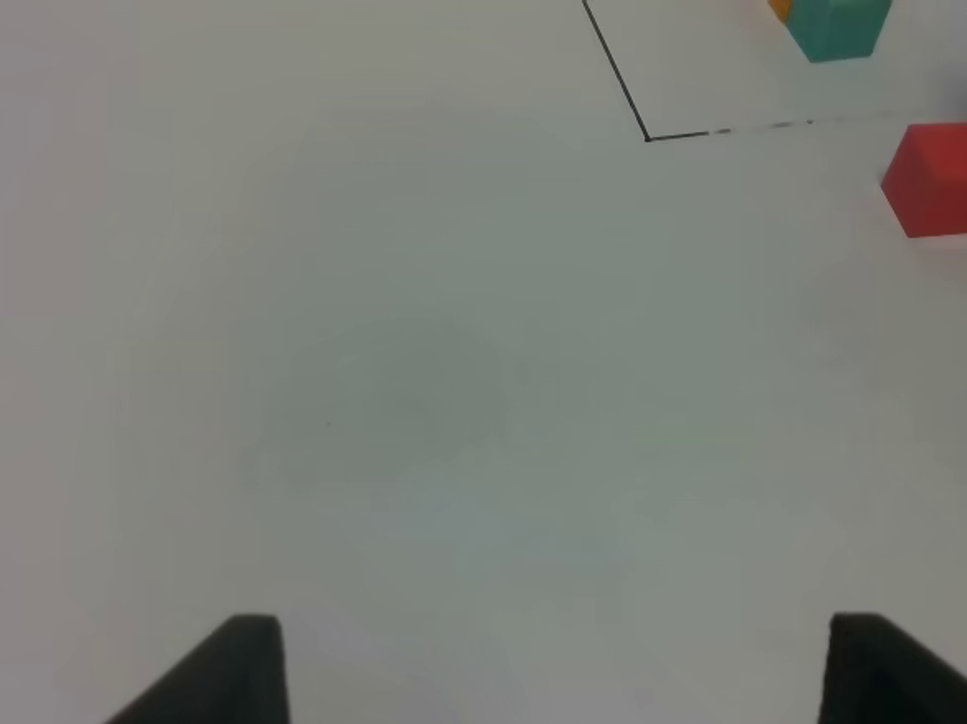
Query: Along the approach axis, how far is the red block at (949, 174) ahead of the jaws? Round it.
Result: 15 inches
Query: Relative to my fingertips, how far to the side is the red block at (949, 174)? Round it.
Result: 7 inches right
